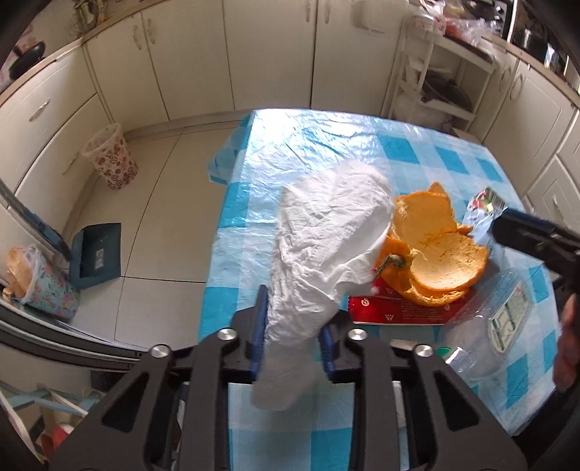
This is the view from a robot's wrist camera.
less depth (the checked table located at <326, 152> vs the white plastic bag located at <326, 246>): the white plastic bag
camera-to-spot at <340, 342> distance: 0.076 meters
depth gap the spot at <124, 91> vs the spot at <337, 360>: 0.649 meters
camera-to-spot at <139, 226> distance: 0.704 meters
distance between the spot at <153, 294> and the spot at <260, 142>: 0.581 meters
